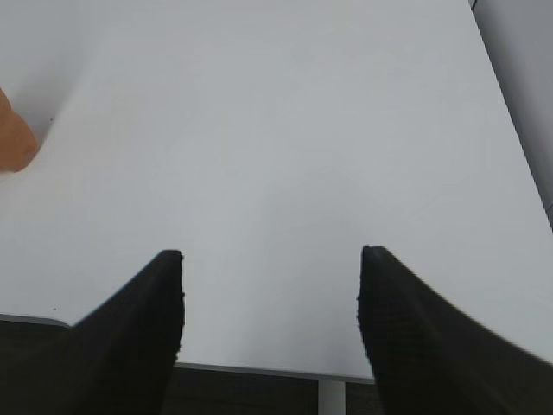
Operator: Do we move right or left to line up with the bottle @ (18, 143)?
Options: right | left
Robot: left
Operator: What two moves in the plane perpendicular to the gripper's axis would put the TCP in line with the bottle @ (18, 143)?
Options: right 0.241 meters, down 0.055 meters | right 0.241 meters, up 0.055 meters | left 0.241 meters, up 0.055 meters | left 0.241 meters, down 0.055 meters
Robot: left 0.241 meters, down 0.055 meters
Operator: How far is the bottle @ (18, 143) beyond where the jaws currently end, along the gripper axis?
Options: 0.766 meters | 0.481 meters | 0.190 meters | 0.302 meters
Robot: 0.302 meters
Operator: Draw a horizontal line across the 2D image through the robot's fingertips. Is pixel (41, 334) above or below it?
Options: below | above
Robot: below
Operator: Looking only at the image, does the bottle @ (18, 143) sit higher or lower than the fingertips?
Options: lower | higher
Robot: higher
